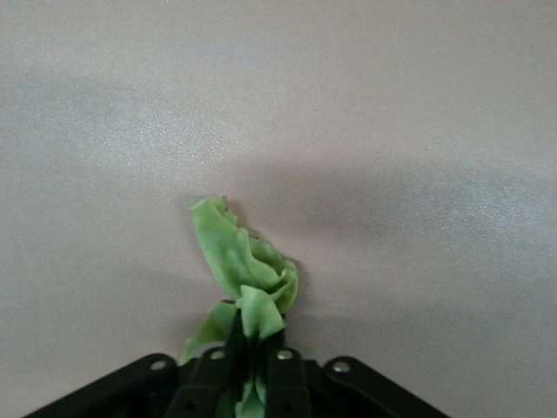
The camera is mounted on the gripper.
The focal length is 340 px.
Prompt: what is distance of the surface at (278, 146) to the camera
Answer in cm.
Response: Around 14.9 cm.

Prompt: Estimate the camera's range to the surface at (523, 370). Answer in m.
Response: Around 0.161 m.

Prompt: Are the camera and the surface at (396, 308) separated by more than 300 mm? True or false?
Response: False.

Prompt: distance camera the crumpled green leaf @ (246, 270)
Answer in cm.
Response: Around 14.3 cm.

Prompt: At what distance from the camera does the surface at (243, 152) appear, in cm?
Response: Around 15.0 cm.

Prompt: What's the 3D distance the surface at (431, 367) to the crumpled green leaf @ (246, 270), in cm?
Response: Around 10.2 cm.

